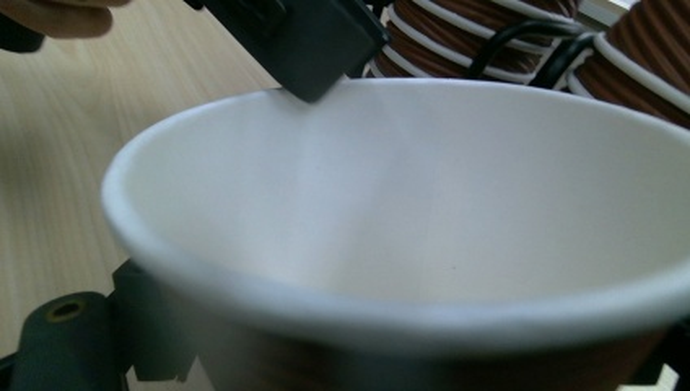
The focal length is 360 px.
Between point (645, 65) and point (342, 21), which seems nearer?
point (342, 21)

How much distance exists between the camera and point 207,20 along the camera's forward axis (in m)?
0.343

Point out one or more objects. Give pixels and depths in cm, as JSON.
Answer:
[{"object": "stacks", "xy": [456, 39], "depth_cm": 15.8}]

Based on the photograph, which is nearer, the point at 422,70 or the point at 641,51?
the point at 641,51

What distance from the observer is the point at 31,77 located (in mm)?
214

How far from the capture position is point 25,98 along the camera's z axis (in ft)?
0.657

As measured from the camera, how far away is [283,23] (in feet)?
0.257

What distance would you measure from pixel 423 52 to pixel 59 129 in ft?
0.650

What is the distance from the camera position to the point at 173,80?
0.257m

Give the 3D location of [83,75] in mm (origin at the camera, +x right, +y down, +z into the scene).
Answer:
(-171, -78, 230)

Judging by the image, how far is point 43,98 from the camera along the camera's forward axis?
20.4cm

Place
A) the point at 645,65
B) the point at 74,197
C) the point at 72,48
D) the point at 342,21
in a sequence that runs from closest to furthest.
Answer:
1. the point at 342,21
2. the point at 645,65
3. the point at 74,197
4. the point at 72,48

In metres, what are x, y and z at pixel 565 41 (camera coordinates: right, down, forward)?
(0.085, -0.059, 0.134)

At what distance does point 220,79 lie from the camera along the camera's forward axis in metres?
0.278

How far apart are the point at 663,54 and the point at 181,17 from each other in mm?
361

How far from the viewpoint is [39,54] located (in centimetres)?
23.2

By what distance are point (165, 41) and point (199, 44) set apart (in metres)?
0.027

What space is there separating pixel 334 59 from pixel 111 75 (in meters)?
0.228
